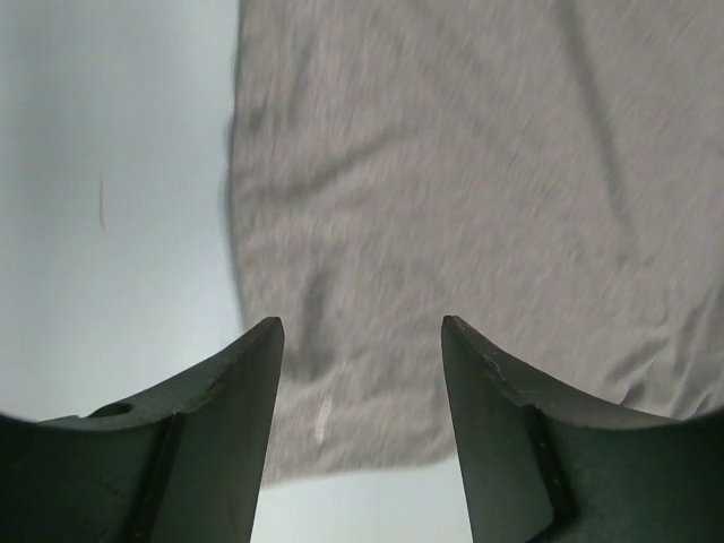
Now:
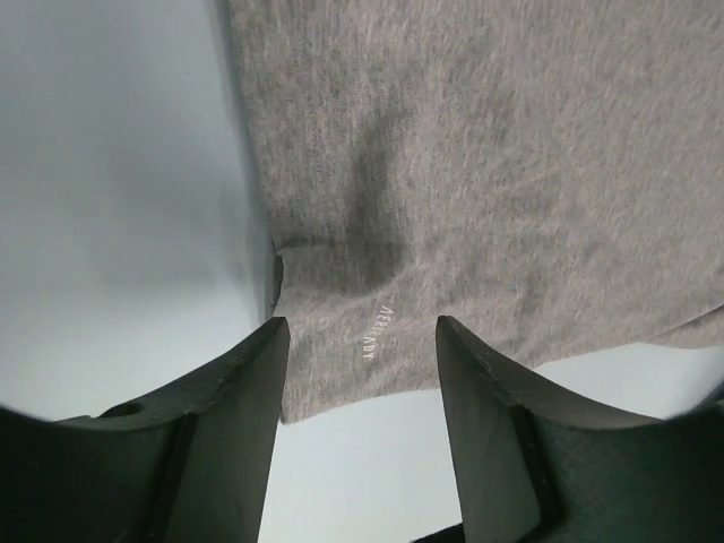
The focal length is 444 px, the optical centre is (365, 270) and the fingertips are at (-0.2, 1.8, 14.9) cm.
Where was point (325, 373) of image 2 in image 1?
[285, 451]
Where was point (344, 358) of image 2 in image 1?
[300, 440]
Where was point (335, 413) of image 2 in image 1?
[293, 490]
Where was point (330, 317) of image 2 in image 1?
[289, 406]
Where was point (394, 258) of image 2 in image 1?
[330, 363]
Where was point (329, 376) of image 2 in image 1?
[288, 453]
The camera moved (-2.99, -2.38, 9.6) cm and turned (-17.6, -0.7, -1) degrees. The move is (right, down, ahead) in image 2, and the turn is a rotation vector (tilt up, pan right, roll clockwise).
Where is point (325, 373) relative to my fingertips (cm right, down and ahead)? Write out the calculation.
In image 1: (285, 451)
Lens distortion: small
Without the rotation = (285, 451) rotated by (17.6, 0.7, 1) degrees = (294, 304)
Parallax in y = 304 - 373 = -69 px
Pixels from centre = 304 - 270 = 34 px
Depth = (focal length × move down - pixels from centre × move ahead) / parallax = (444 × (-2.38) - 34 × 9.6) / (-69) = (-1056.72 - 326.4) / (-69) = -1383.12 / (-69) = 20.0 cm
Right of the camera = (x - centre x) × depth / focal length = (325 - 365) × 20.0 / 444 = -1.8 cm
Down from the camera = (y - centre y) × depth / focal length = (373 - 270) × 20.0 / 444 = 4.6 cm
From the fingertips = (right, down, depth) - fingertips = (-1.8, 4.6, 20.0) - (-0.2, 1.8, 14.9) = (-1.6, 2.8, 5.1) cm
Between the fingers? no
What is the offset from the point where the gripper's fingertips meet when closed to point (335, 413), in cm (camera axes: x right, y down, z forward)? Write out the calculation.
In image 1: (293, 490)
Lens distortion: small
Without the rotation = (293, 490) rotated by (17.6, 0.7, 1) degrees = (303, 337)
Parallax in y = 337 - 413 = -76 px
Pixels from centre = 337 - 270 = 67 px
Depth = (focal length × move down - pixels from centre × move ahead) / parallax = (444 × (-2.38) - 67 × 9.6) / (-76) = (-1056.72 - 643.2) / (-76) = -1699.92 / (-76) = 22.4 cm
Right of the camera = (x - centre x) × depth / focal length = (335 - 365) × 22.4 / 444 = -1.5 cm
Down from the camera = (y - centre y) × depth / focal length = (413 - 270) × 22.4 / 444 = 7.2 cm
From the fingertips = (right, down, depth) - fingertips = (-1.5, 7.2, 22.4) - (-0.2, 1.8, 14.9) = (-1.3, 5.4, 7.5) cm
Between the fingers? no
